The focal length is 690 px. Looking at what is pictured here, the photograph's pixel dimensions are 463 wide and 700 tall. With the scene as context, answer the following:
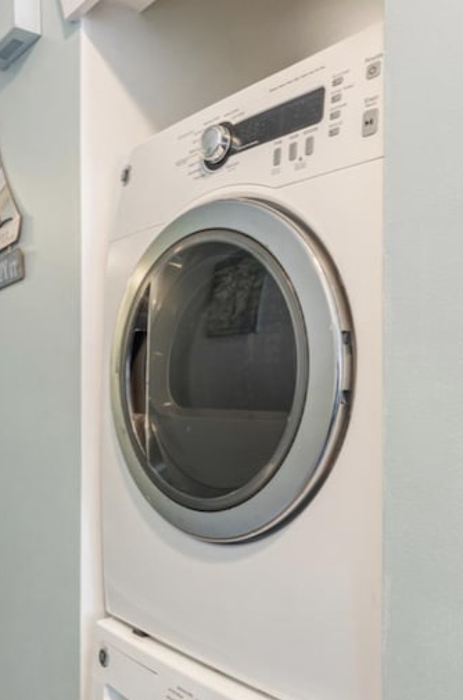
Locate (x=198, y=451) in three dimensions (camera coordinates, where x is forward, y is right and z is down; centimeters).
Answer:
(100, -5, 15)

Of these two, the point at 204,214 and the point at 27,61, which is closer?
the point at 204,214

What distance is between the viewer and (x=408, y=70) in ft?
2.48

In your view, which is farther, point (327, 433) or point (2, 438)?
point (2, 438)

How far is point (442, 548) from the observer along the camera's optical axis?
2.25 ft

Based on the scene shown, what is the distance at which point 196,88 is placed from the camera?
1.47m

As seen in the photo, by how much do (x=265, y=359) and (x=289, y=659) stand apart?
385 mm

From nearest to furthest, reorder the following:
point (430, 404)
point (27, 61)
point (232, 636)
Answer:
point (430, 404)
point (232, 636)
point (27, 61)

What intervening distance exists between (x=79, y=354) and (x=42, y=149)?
45 centimetres

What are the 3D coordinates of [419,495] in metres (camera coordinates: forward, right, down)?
(0.71, 0.19, 0.15)

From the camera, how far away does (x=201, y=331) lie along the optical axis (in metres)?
1.01

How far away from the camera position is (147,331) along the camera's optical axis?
110 cm

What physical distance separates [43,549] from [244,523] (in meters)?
0.62

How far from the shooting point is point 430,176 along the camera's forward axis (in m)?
0.73

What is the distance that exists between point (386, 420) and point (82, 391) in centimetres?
66

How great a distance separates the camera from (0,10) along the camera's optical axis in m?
1.44

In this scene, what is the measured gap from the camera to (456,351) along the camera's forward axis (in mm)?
695

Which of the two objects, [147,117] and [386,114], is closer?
[386,114]

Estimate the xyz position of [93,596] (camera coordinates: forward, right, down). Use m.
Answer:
(1.22, -0.26, 0.46)

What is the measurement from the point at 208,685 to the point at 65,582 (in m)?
0.43

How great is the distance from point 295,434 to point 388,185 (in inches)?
11.8

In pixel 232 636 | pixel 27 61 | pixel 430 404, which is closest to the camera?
pixel 430 404

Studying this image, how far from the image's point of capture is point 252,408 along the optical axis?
3.04 feet
